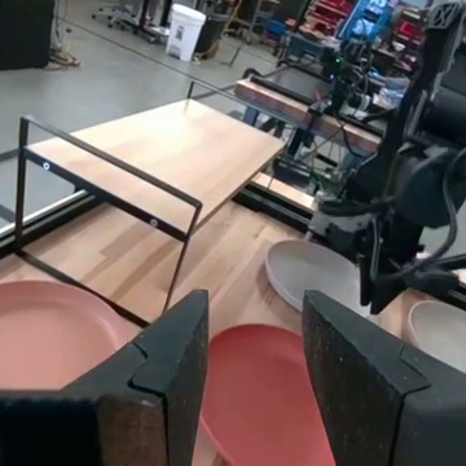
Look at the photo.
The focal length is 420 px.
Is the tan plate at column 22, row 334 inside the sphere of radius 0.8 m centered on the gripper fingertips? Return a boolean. True
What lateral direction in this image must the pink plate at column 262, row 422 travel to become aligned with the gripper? Left
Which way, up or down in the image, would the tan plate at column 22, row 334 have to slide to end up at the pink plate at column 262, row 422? Down
